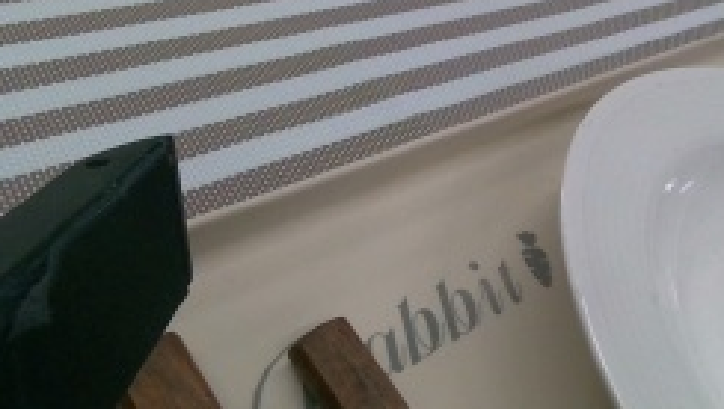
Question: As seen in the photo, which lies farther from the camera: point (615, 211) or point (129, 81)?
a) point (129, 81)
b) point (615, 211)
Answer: a

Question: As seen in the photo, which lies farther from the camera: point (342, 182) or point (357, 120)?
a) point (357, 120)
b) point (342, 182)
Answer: a

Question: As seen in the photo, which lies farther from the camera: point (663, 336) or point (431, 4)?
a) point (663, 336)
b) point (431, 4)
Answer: b

